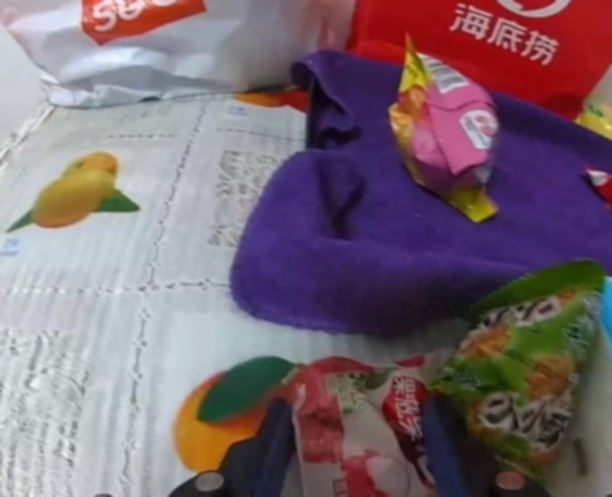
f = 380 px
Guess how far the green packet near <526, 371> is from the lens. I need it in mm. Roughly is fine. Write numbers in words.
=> Ninety-two millimetres.
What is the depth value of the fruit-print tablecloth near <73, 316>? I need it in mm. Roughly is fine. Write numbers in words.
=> One hundred forty-three millimetres.
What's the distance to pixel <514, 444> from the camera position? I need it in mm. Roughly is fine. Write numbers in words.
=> Eighty-eight millimetres.
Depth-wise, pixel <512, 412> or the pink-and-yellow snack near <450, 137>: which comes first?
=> Pixel <512, 412>.
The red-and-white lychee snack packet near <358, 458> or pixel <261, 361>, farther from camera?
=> Pixel <261, 361>.
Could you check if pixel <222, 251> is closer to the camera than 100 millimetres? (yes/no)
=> No.
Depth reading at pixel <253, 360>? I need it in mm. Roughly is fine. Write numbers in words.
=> One hundred thirty-nine millimetres.
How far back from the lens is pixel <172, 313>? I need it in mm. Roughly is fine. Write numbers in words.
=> One hundred forty-nine millimetres.
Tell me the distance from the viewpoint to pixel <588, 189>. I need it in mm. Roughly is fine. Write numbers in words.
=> Two hundred fifty-seven millimetres.
